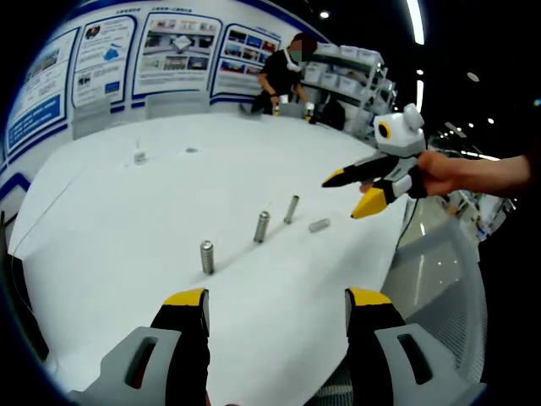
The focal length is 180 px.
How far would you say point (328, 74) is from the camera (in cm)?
205.5

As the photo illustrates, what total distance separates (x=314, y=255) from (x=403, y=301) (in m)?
0.198

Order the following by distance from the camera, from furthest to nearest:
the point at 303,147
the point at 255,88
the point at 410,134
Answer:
1. the point at 255,88
2. the point at 303,147
3. the point at 410,134

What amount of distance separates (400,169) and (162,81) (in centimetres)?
224.2

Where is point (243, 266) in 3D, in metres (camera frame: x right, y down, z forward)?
(-0.042, 0.084, 0.242)

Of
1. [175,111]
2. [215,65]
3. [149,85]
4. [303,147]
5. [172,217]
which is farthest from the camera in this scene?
[215,65]

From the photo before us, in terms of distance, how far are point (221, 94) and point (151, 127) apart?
174.8cm

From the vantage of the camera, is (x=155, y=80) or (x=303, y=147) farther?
(x=155, y=80)

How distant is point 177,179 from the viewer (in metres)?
0.363

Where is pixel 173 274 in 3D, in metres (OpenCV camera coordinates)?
(-0.133, 0.089, 0.200)

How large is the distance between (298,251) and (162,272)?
0.212 metres

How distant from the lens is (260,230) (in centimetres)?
26.7

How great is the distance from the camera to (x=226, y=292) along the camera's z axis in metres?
0.205

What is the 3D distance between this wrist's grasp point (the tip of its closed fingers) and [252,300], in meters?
0.111

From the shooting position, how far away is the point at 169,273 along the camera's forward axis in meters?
0.199

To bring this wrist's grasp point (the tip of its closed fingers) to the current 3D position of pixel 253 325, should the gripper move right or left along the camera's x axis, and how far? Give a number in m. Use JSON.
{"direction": "left", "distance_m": 0.028}

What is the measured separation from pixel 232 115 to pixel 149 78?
130.4cm

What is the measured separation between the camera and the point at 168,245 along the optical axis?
0.760 ft

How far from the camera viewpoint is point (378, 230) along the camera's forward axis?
39.1 centimetres

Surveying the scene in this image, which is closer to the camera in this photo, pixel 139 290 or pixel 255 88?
pixel 139 290

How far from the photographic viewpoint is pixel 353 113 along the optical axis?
207.5 cm

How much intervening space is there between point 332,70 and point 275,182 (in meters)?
4.014

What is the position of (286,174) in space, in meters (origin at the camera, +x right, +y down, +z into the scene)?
(0.035, -0.092, 0.501)

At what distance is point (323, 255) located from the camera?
0.953ft

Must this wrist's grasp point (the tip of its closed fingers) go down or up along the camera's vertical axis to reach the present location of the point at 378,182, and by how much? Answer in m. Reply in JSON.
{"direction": "up", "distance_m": 0.090}

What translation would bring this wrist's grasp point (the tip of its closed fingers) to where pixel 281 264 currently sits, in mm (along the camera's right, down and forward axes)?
(9, 27, 144)

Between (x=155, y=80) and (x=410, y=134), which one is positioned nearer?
(x=410, y=134)
